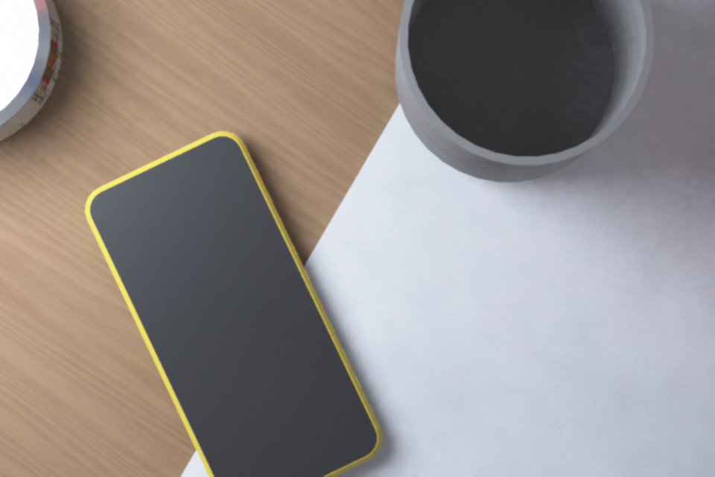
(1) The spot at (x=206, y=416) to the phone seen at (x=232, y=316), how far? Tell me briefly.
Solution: I get 4.1 cm.
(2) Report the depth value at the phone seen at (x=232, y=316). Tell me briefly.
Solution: Looks like 68.4 cm.
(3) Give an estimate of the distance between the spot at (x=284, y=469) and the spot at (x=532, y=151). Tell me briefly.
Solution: 16.0 cm or so.
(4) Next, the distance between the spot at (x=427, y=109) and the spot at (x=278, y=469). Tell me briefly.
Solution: About 16.2 cm apart.
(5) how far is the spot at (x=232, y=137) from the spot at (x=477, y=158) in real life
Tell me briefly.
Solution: roughly 11.3 cm
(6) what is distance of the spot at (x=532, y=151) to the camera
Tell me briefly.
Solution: That's 69.1 cm.
